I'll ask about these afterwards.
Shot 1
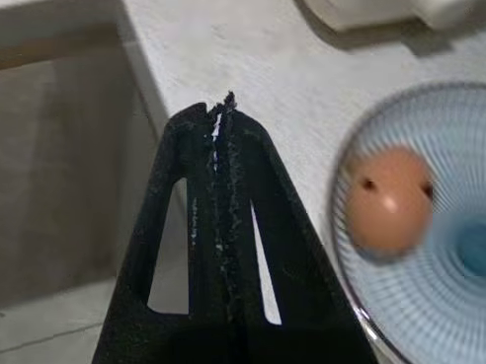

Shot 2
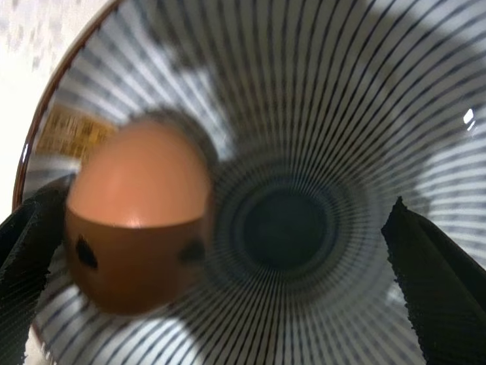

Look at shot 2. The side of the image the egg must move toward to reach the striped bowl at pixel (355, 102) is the right.
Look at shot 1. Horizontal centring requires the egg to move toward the left.
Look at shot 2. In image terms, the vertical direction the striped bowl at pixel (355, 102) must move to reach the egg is down.
